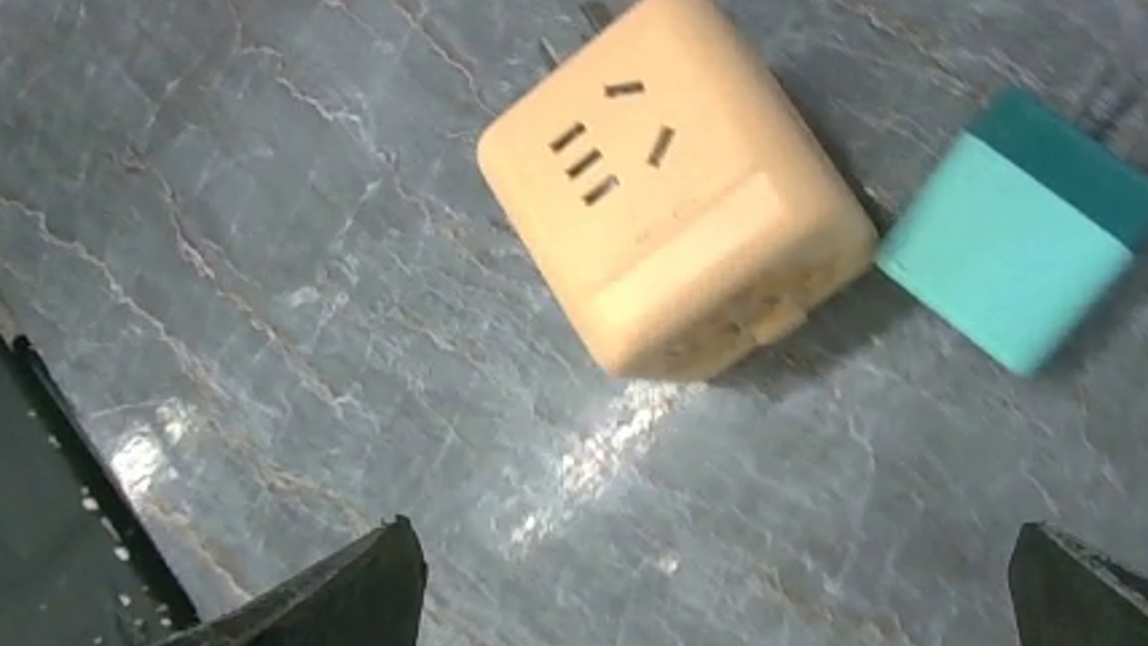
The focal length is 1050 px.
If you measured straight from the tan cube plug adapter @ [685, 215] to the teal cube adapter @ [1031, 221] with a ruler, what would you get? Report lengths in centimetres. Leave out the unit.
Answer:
6.8
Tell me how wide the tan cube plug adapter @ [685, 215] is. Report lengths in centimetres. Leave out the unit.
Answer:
5.8
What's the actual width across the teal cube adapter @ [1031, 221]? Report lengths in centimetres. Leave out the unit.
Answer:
4.1
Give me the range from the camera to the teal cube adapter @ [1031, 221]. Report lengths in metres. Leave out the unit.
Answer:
0.204
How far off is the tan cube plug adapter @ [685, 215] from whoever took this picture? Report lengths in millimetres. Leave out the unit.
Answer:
193
